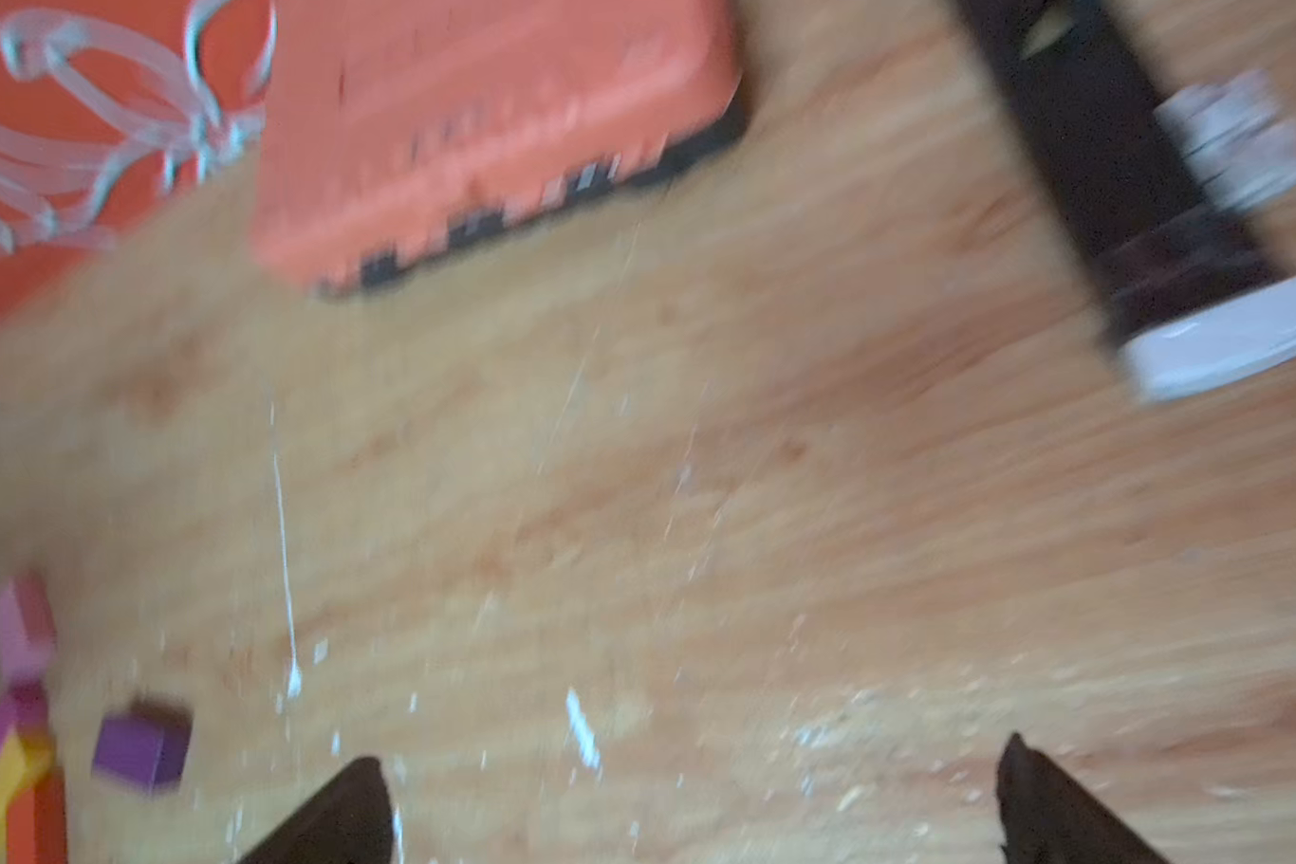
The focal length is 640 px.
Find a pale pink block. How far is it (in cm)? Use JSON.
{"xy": [22, 607], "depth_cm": 42.9}
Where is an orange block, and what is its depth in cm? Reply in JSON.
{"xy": [34, 816], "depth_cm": 37.2}
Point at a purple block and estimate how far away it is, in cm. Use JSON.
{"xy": [22, 713], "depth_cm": 40.2}
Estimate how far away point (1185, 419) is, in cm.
20.1
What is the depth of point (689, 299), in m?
0.287
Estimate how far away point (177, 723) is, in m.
0.359
